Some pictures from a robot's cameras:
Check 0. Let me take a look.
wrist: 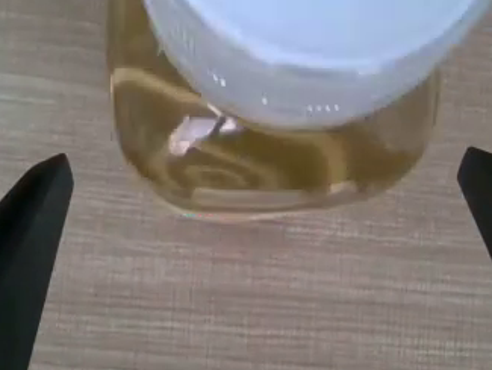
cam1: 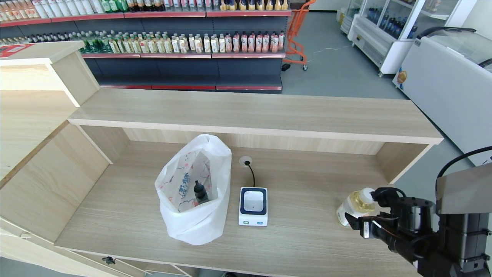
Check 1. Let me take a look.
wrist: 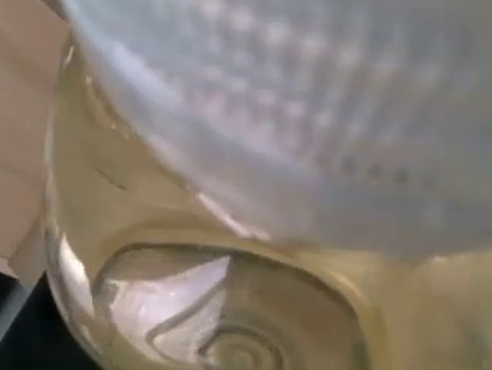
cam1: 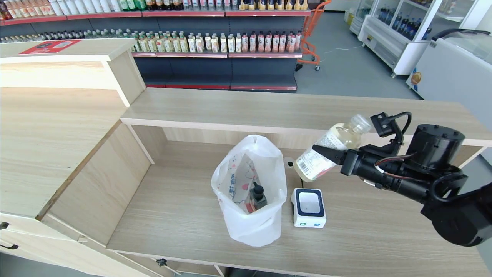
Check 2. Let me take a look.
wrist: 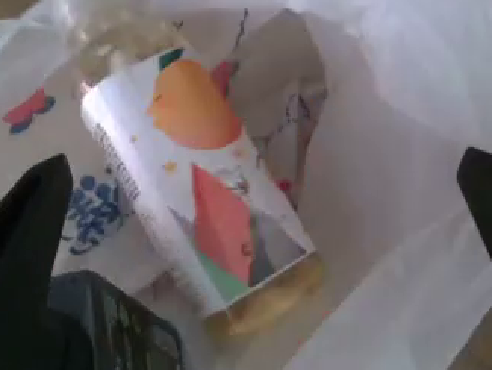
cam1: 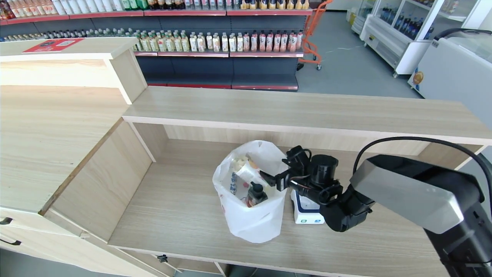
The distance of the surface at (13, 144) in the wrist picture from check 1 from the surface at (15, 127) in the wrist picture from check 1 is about 1 inch.
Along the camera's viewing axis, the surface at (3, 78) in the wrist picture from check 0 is 8 inches out.
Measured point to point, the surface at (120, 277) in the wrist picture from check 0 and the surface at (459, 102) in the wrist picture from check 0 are 7 inches apart.
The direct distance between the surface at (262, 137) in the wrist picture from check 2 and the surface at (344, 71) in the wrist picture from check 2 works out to 2 inches.
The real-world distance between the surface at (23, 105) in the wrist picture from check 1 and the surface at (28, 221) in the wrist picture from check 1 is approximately 7 inches.
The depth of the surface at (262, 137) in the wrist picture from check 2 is 11 inches.
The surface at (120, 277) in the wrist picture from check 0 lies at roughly 8 inches from the camera.
